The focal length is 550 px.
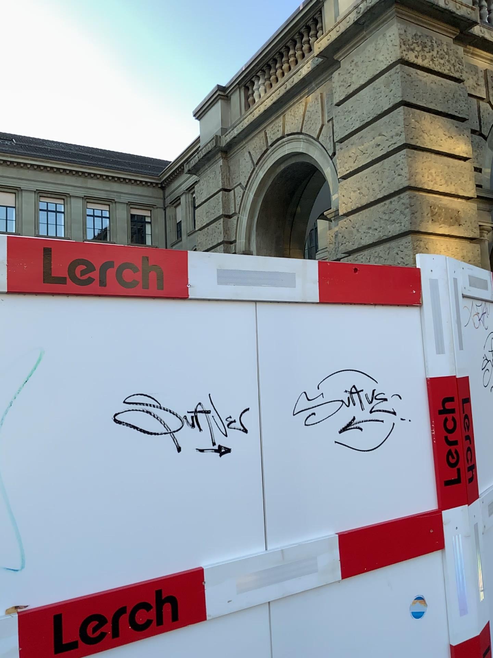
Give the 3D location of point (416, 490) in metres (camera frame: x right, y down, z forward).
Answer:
(0.65, 0.64, 2.07)

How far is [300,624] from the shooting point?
1770mm

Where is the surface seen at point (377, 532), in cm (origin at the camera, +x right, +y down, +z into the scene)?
(47, 74, 194)

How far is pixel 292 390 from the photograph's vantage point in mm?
1851

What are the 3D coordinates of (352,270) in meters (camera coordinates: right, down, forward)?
(0.39, -0.19, 2.00)

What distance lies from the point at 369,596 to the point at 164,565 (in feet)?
2.59

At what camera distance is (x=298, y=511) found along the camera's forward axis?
5.95ft

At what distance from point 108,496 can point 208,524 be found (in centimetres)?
33

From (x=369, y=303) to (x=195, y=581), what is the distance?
1.12 meters

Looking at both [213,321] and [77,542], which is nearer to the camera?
[77,542]

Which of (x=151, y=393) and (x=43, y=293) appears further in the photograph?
(x=151, y=393)

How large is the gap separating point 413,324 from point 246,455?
2.92 ft

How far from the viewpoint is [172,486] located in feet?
5.27

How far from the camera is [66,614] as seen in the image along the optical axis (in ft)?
4.62

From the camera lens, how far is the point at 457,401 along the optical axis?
2170 mm

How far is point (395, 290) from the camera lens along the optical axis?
2.11 meters

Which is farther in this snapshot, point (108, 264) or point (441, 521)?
point (441, 521)

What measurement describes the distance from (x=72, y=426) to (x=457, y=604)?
5.36ft

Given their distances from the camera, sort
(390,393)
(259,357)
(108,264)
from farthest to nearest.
1. (390,393)
2. (259,357)
3. (108,264)

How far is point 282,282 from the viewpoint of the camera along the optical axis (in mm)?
1841

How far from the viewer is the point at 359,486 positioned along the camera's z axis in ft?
6.39

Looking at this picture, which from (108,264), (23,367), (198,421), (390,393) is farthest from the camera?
(390,393)

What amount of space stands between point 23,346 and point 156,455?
484mm
